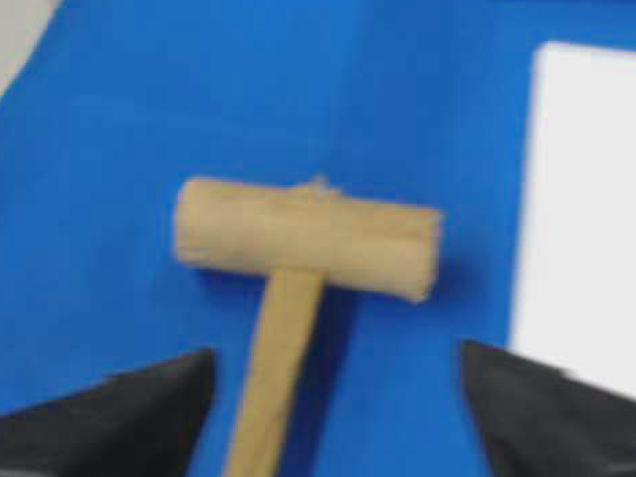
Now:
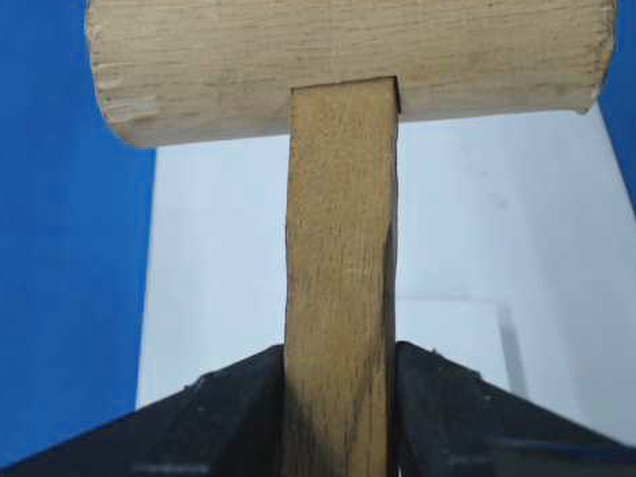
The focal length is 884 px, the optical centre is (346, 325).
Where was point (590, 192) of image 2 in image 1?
out of view
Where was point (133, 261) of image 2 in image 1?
[519, 156]
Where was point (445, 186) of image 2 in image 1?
out of view
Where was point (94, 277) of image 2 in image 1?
[487, 164]
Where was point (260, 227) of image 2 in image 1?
[628, 143]
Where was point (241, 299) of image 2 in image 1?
[609, 197]
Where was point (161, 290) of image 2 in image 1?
[541, 180]
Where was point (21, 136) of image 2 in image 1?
[430, 50]
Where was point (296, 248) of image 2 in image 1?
moved
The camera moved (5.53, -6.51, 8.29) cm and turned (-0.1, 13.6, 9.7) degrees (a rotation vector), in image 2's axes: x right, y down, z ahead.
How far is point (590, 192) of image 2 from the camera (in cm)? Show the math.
In image 1: out of view, so can't triangulate
Estimated depth ≈ 42.0 cm
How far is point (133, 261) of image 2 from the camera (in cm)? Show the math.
In image 1: (519, 156)
Lens distortion: small
Without the rotation = (519, 156) rotated by (0.1, -13.6, -9.7) degrees = (277, 148)
Parallax in x = 277 − 133 = 144 px
Pixels from centre = 277 − 346 = -69 px
Depth = (focal length × move right − pixels from centre × move ahead) ÷ parallax = (884 × 5.53 − (-69) × 8.29) ÷ 144 = (4888.52 − (-572.01)) ÷ 144 = 5460.53 ÷ 144 = 37.9 cm
